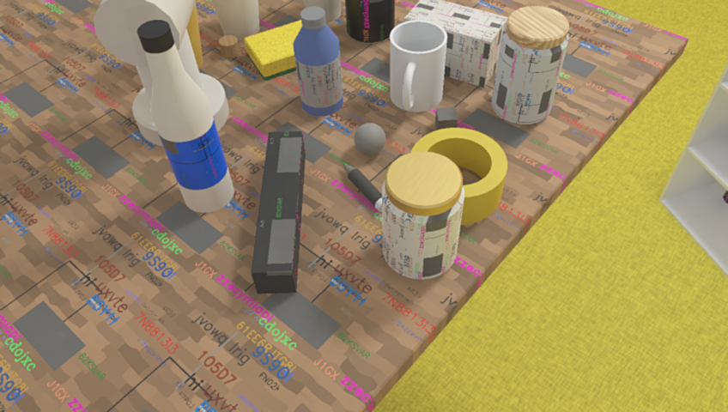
Estimate how far from the lens the cylinder at x=229, y=46 is. No need to be exact. -> Its depth is about 91 centimeters.
Camera distance of the jar at x=530, y=64? No need to be exact. -> I'd say 73 centimeters.
Please tell me the depth of the box at x=464, y=38 as seen from the camera. No need to be exact. -> About 82 centimeters.
What's the camera's distance to the spot at x=641, y=125? No need to be exact. -> About 217 centimeters.
How far off is the spot at x=203, y=192 from whoever took this picture? No need to be exact. -> Estimated at 70 centimeters.
which one is more distant the spot at x=326, y=106 or the spot at x=179, y=0 -> The spot at x=326, y=106 is the more distant one.
Estimate the distance that separates the spot at x=641, y=125 and the jar at x=530, y=64. No need to be exact. -> Looks like 164 centimeters.
Tell me the distance from the viewpoint to the spot at x=251, y=46. No need to be exact. -> The spot at x=251, y=46 sits about 89 centimeters away.
